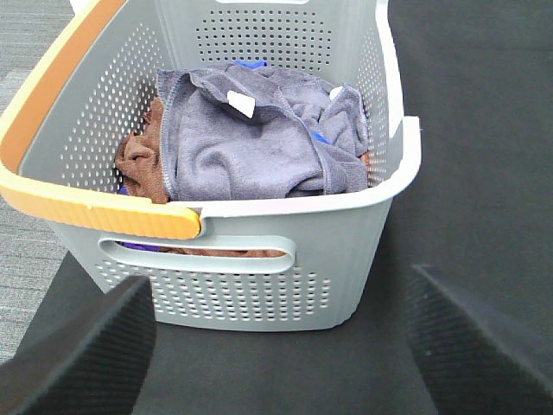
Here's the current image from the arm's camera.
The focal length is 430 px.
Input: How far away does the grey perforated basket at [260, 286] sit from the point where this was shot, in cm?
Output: approximately 29.8 centimeters
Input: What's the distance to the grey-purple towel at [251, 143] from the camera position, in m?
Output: approximately 0.427 meters
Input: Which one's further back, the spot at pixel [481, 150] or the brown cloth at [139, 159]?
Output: the spot at pixel [481, 150]
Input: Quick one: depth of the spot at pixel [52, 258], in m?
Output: approximately 1.298 meters
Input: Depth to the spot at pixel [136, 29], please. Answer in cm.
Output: approximately 45.6 centimeters
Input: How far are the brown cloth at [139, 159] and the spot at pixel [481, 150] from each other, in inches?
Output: approximately 15.4 inches
